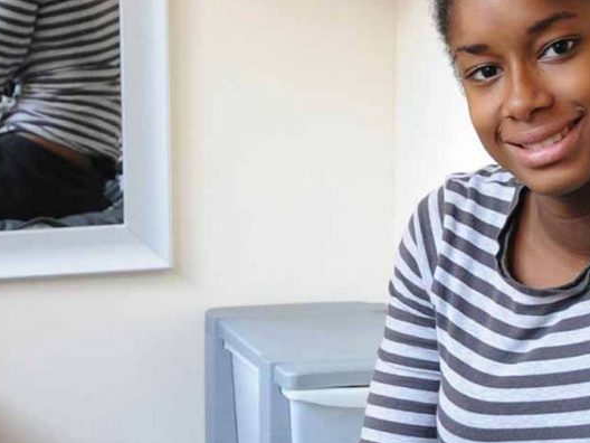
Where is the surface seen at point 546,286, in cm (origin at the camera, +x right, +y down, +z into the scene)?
(20, 5, 110)

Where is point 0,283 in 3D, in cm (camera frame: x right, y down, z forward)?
(-44, 9, 209)

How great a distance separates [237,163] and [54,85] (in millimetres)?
305

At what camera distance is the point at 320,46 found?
217 centimetres

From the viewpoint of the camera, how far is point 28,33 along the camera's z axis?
2035mm

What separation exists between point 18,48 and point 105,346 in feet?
1.54

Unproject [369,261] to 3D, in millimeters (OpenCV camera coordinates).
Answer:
(120, 64, 2255)

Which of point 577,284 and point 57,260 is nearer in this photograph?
point 577,284

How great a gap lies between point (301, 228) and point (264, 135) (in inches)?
6.4

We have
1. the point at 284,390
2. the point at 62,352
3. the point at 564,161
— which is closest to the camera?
the point at 564,161

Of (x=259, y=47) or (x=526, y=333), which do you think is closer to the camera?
(x=526, y=333)

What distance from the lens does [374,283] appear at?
89.2 inches

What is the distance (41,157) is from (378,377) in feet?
3.21

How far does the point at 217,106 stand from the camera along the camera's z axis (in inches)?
84.0

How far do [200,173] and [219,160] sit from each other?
0.04 metres

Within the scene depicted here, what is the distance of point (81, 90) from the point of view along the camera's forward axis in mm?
2067

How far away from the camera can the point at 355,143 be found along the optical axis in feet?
7.26

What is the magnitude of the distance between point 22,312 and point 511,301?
115cm

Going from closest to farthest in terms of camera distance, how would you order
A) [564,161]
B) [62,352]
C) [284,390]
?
[564,161] < [284,390] < [62,352]

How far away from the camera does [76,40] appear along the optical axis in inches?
80.6

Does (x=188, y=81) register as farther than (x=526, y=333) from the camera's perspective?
Yes

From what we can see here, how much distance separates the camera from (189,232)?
216cm

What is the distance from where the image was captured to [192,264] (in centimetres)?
217
